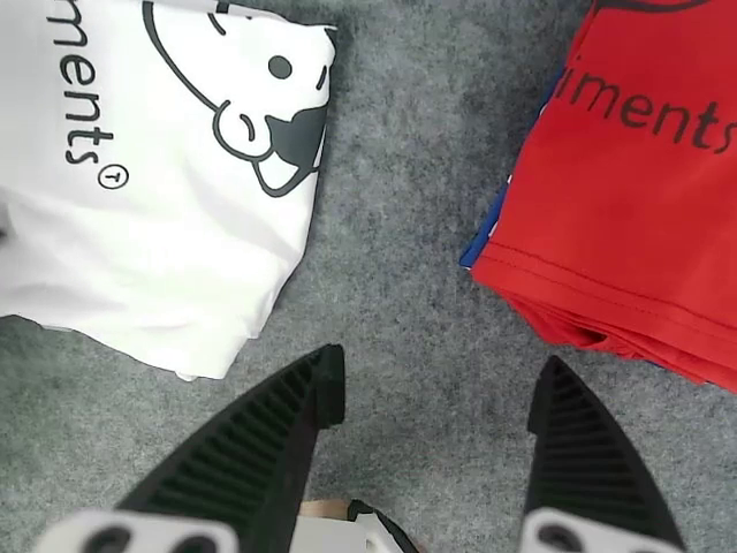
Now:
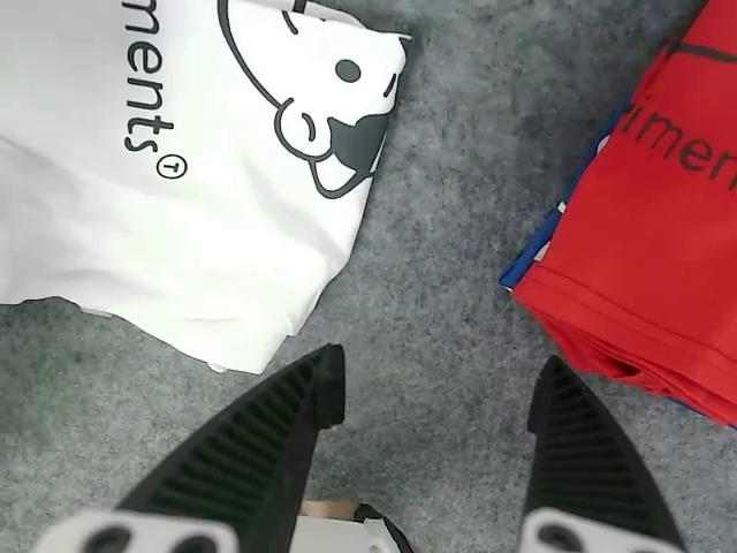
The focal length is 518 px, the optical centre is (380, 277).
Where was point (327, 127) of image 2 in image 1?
[266, 125]
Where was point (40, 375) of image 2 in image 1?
[21, 404]
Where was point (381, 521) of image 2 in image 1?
[374, 515]
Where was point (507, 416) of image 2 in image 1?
[487, 397]
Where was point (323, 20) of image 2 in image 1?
[248, 18]
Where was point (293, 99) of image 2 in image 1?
[229, 101]
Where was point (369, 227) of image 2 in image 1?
[323, 223]
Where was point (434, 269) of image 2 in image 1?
[394, 257]
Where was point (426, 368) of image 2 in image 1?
[399, 357]
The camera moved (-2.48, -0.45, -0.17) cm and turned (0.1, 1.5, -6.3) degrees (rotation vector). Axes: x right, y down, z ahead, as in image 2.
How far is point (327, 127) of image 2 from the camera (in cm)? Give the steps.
Match in image 1: (266, 125)
Lens distortion: small
With the camera's turn undone = (266, 125) rotated by (-0.1, -1.5, 6.3) degrees = (269, 113)
Disparity in x = 269 - 327 = -58 px
Pixels from centre = 269 - 380 = -111 px
Depth = (focal length · move right - pixels from centre · move ahead) / disparity = (518 · (-2.48) - (-111) · (-0.17)) / (-58) = (-1284.64 - 18.87) / (-58) = -1303.51 / (-58) = 22.5 cm
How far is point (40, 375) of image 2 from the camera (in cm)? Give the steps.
Match in image 1: (21, 404)
Lens distortion: small
With the camera's turn undone = (21, 404) rotated by (-0.1, -1.5, 6.3) degrees = (-12, 366)
Disparity in x = -12 - 40 = -52 px
Pixels from centre = -12 - 380 = -392 px
Depth = (focal length · move right - pixels from centre · move ahead) / disparity = (518 · (-2.48) - (-392) · (-0.17)) / (-52) = (-1284.64 - 66.64) / (-52) = -1351.28 / (-52) = 26.0 cm
